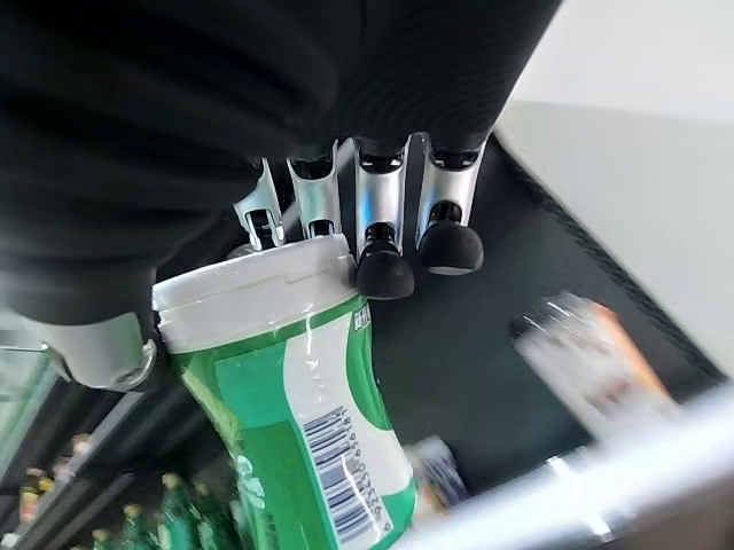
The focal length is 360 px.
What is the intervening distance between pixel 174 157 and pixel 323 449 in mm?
90

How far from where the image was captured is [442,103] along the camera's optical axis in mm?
64

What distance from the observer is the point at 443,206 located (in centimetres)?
11.9

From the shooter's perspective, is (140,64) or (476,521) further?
(476,521)

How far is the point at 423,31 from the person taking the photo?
50 millimetres

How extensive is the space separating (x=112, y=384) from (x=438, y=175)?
107 mm

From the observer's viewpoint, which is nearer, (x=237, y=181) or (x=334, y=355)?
(x=237, y=181)

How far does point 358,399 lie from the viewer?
0.380 ft

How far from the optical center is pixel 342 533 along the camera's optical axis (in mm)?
108

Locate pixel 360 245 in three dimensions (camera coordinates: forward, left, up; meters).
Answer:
(0.140, -0.005, 0.019)

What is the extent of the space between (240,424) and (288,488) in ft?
0.078

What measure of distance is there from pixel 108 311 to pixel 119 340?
0.040ft

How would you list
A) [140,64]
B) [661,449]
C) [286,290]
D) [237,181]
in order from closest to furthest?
[140,64], [237,181], [286,290], [661,449]

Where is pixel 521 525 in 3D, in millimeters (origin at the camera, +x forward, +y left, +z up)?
(247, -118, -158)

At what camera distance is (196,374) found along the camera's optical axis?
10.6 cm

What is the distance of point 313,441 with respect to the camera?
0.109 metres

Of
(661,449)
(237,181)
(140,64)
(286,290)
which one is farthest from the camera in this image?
(661,449)

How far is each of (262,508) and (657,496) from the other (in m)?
0.240

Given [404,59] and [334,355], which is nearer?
[404,59]

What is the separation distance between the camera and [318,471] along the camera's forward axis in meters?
0.109

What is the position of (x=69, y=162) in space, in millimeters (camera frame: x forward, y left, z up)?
(47, 36, 17)

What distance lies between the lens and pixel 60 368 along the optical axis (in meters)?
0.090

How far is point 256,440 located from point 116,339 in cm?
4.9
